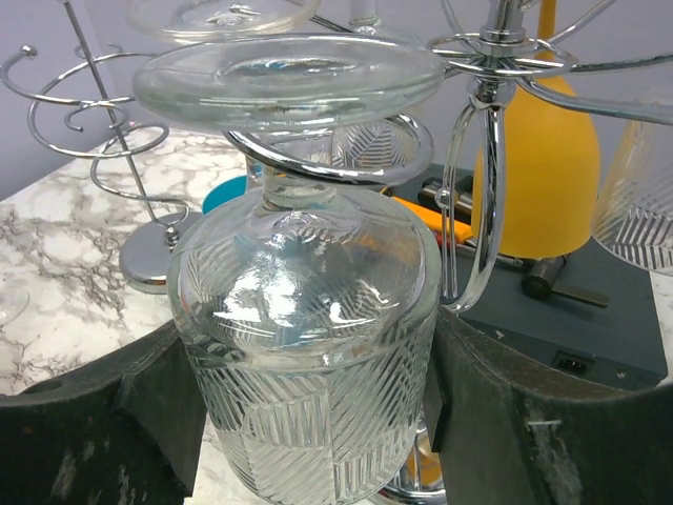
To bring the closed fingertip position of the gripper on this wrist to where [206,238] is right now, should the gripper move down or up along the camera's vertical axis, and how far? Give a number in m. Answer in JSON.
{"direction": "up", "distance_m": 0.023}

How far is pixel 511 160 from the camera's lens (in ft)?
0.813

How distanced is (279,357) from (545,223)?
0.789 feet

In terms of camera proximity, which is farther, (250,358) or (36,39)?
(36,39)

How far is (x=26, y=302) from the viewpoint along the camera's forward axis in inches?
19.64

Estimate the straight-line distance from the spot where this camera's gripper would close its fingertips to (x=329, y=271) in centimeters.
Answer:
7.0

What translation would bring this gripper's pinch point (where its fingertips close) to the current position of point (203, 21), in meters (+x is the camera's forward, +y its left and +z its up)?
(0.003, 0.045, 0.107)

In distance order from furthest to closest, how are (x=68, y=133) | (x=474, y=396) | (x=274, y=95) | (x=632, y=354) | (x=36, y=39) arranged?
1. (x=68, y=133)
2. (x=36, y=39)
3. (x=632, y=354)
4. (x=474, y=396)
5. (x=274, y=95)

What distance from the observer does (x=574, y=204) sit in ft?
0.851

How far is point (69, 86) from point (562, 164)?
0.875 meters

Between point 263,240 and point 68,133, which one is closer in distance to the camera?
point 263,240

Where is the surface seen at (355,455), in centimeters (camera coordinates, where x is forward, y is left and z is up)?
(9.8, -0.4, -4.8)

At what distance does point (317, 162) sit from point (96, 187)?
2.418ft

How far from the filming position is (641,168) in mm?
191

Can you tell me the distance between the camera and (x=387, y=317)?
8.2 cm

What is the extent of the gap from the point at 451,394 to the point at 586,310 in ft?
1.230

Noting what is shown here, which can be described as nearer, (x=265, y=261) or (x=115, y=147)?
(x=265, y=261)

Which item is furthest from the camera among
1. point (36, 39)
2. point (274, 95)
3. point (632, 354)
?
point (36, 39)

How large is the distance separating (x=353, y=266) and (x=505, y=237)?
0.224m

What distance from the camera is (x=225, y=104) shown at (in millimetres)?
66

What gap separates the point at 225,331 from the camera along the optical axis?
0.266 ft

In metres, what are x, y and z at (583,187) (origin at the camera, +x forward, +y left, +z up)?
(0.255, -0.152, 0.042)

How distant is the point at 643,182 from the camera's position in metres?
0.193

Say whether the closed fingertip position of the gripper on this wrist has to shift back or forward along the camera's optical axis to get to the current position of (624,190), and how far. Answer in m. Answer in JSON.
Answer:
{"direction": "forward", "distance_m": 0.053}

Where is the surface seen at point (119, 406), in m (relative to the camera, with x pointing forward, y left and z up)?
(0.077, 0.042, -0.029)

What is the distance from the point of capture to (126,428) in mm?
80

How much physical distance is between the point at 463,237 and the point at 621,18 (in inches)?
12.13
